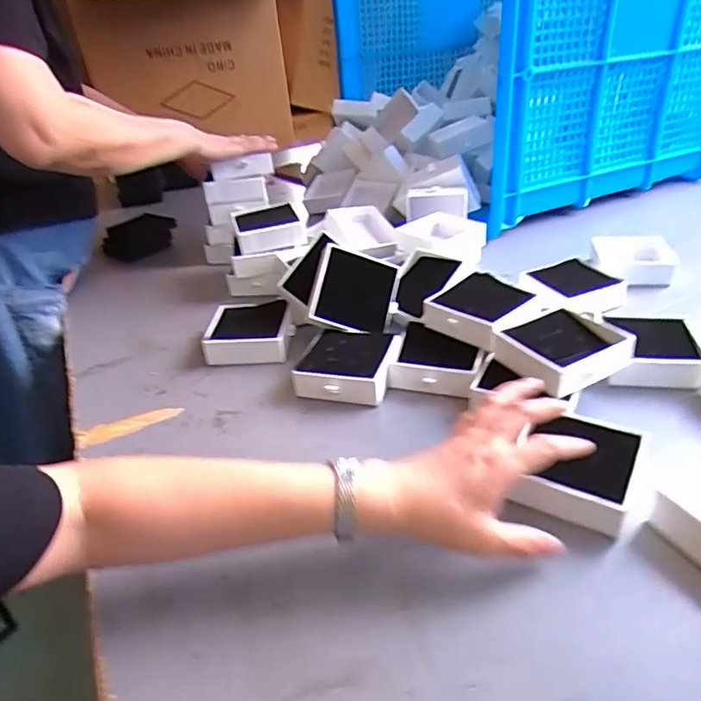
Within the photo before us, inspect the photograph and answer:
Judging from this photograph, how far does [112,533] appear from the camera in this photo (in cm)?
33.5

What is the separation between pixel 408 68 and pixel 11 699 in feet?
5.75

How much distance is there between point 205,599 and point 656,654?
0.947ft

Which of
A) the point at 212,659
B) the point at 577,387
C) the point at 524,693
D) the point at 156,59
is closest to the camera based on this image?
the point at 524,693

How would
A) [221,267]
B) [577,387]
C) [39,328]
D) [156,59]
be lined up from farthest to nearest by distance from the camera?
[156,59]
[221,267]
[39,328]
[577,387]

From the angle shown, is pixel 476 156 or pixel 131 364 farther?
pixel 476 156

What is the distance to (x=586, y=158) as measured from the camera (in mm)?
930

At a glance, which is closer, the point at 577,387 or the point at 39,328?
the point at 577,387

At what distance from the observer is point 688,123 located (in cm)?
99.5

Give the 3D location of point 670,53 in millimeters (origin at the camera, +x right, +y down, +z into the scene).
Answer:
(526, -487, 911)

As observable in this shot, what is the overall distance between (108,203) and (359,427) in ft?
3.12

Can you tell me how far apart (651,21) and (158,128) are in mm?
770

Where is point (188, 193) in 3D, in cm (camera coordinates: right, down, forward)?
(-38.1, -36.9, 132.8)

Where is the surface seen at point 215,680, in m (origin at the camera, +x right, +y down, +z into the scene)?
(-0.082, 0.200, 0.333)

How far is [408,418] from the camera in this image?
533mm

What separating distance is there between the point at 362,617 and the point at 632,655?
6.46 inches

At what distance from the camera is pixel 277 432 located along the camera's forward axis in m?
0.55

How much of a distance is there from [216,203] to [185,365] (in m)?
0.32

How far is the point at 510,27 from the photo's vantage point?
0.77m

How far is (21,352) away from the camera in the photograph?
29.52 inches

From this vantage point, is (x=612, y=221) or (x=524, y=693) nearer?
(x=524, y=693)

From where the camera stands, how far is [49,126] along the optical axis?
53.9 centimetres

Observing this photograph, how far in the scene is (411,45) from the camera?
1.35 meters
